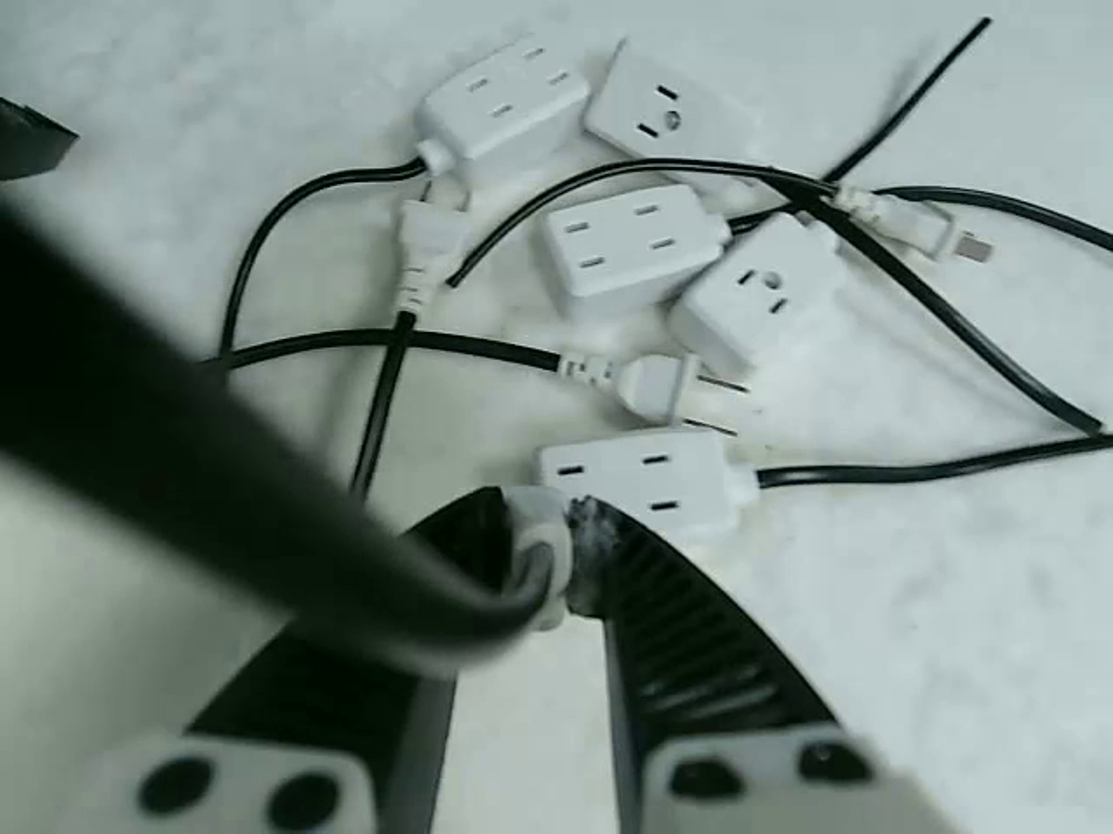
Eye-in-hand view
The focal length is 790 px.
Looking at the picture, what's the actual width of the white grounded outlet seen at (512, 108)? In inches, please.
1.4 inches
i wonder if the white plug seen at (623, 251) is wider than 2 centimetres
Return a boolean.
true
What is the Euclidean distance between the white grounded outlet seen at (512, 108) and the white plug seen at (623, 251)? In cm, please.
5.9 centimetres
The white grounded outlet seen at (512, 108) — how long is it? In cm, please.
5.7 centimetres
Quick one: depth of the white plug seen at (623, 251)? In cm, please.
23.1 centimetres
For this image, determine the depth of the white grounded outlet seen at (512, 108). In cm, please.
24.5 centimetres
